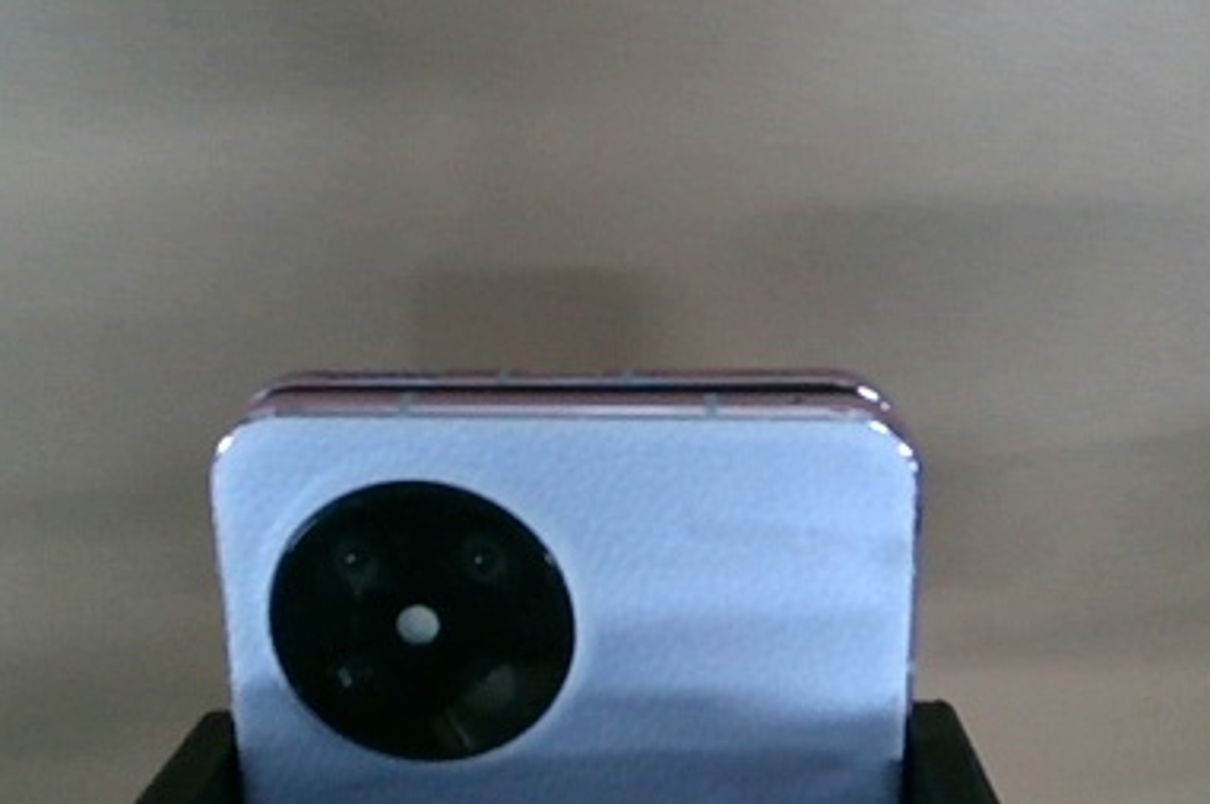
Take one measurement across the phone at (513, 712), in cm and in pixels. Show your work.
True span ≈ 7.3 cm
Edge pixels: (235, 712), (907, 712)
Span in the image = 907 - 235 = 672 px
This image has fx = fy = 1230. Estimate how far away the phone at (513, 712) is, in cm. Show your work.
Distance = focal length * true span / span in the image = 1230 * 7.3 / 672 = 13.4 cm
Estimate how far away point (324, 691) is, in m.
0.13
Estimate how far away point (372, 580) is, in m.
0.13
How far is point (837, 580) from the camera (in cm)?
12.7
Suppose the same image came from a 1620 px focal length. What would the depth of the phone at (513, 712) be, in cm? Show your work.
Distance = focal length * true span / span in the image = 1620 * 7.3 / 672 = 17.6 cm
